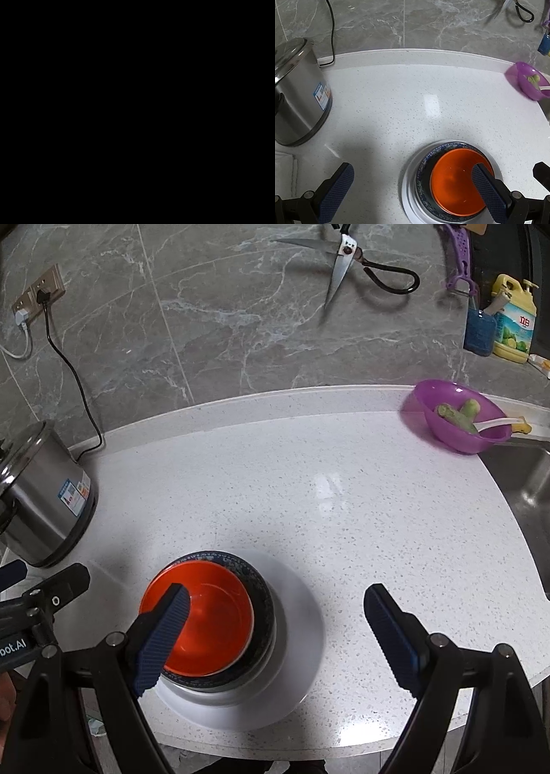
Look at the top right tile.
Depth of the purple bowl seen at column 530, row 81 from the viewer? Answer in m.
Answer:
0.391 m
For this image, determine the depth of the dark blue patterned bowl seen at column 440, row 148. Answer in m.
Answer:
0.235 m
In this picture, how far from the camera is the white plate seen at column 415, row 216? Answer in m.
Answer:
0.210 m
